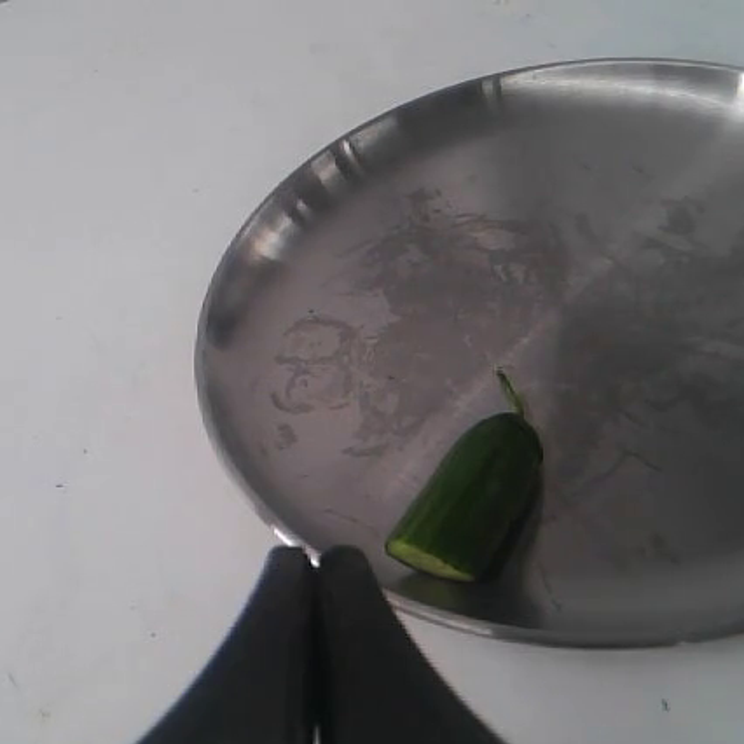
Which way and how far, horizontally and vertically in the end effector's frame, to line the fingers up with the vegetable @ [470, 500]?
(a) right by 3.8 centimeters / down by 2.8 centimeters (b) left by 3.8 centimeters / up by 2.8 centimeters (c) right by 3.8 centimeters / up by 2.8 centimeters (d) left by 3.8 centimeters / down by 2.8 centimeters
a
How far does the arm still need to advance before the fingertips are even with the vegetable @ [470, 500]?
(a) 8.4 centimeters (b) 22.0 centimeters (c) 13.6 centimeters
a
